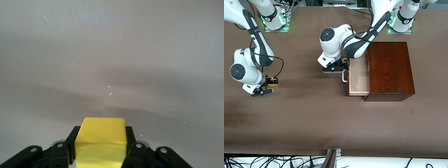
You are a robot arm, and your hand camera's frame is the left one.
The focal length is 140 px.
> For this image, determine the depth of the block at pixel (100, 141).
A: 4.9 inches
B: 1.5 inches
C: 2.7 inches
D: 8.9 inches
A: 4.9 inches
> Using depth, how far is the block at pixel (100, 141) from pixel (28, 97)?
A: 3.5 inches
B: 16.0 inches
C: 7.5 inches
C: 7.5 inches
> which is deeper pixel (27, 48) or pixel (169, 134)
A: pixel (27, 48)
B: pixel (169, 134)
B: pixel (169, 134)
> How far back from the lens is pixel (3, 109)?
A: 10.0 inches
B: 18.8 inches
A: 10.0 inches
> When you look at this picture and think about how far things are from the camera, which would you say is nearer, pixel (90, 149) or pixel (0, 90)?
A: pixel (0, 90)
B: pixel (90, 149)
B: pixel (90, 149)
